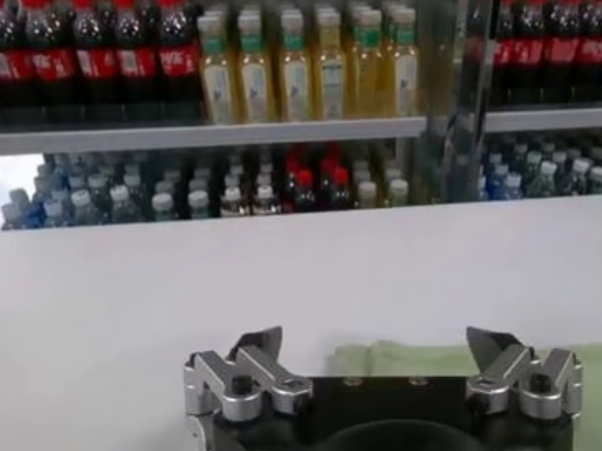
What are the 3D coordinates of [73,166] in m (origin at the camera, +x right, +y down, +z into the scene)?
(-0.531, -0.138, 1.120)

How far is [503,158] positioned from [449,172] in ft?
1.089

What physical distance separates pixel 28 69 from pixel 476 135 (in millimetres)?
794

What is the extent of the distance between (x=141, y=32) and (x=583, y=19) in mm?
838

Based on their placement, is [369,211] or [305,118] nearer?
[369,211]

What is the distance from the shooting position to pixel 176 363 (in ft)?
0.846

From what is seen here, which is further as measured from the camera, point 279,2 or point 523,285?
point 279,2

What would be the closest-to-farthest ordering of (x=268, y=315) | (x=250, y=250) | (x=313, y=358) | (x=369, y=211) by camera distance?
1. (x=313, y=358)
2. (x=268, y=315)
3. (x=250, y=250)
4. (x=369, y=211)

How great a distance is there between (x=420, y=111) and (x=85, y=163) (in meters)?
0.777

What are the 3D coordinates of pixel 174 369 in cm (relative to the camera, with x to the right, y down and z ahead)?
(-6.8, 7.9, 25.5)

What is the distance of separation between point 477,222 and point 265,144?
2.752 ft

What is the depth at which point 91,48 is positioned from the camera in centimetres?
82.0

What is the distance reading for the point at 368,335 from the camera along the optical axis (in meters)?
0.267

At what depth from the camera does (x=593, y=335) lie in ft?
0.829

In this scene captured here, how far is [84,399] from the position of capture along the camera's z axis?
0.792 ft

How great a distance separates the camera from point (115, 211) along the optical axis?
0.954 metres

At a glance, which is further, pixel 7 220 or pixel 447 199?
pixel 7 220

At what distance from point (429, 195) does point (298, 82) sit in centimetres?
34.7

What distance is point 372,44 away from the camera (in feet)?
2.772

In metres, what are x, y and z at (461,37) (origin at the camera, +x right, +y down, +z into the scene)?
(0.270, -0.316, 0.736)

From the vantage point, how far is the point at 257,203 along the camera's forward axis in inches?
38.21

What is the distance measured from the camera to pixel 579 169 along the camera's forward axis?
0.950 m

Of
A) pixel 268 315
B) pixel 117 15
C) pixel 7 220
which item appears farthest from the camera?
pixel 7 220
